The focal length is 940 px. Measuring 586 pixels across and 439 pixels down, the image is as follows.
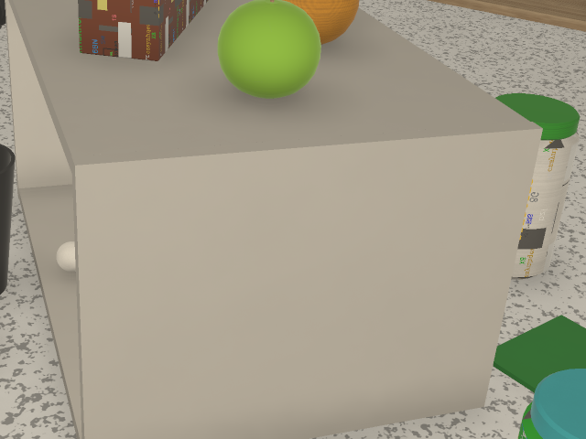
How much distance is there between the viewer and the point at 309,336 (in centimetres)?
59.1

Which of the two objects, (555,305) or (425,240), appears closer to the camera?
(425,240)

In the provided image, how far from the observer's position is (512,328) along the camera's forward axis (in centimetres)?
77.1

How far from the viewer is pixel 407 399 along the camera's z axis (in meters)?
0.65

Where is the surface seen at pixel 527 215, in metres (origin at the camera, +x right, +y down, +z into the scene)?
(0.199, -0.003, 0.806)

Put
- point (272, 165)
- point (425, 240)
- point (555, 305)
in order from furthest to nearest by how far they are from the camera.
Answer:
point (555, 305) → point (425, 240) → point (272, 165)

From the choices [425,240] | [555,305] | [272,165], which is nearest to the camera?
[272,165]

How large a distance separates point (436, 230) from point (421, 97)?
0.09 metres

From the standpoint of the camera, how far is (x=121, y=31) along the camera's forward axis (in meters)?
0.64

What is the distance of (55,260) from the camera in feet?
2.59

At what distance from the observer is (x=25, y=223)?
86.6cm

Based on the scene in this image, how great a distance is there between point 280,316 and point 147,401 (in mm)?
96

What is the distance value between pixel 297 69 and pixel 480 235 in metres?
0.16

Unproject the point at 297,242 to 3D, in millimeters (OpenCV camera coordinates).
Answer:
(2, 14, 555)

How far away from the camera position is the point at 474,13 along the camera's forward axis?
65.42 inches

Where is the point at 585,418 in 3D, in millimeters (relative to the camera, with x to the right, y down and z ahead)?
(156, 106, 507)

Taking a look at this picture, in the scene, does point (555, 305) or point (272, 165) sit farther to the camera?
point (555, 305)

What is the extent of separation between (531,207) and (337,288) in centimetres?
28.7

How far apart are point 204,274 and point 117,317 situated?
5.5 cm

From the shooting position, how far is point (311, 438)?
63.2 centimetres

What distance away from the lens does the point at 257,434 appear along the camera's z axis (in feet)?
2.02

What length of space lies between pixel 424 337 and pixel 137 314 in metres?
0.20
